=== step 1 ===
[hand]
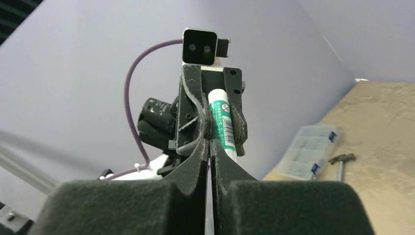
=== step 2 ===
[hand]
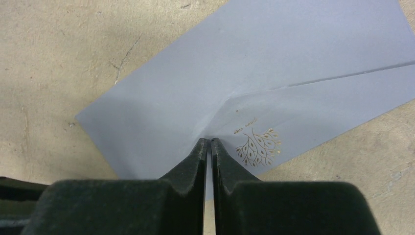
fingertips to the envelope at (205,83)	5.1 centimetres.
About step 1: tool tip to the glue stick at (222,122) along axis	2.7 centimetres.
